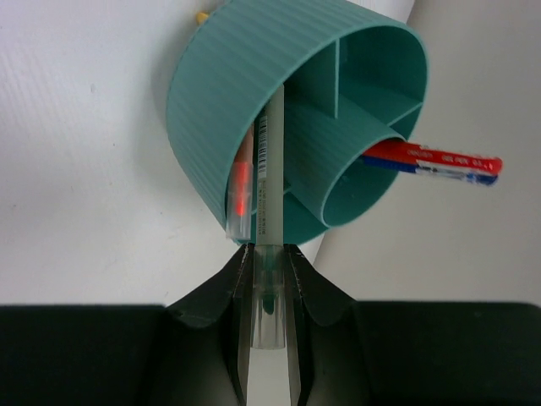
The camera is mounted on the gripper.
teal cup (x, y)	<221, 94>
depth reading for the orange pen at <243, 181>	16.1 centimeters.
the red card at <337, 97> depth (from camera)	Red card not visible.
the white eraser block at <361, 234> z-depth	Not in this picture.
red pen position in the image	<431, 156>
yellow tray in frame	False.
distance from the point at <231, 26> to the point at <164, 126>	8.9 centimeters.
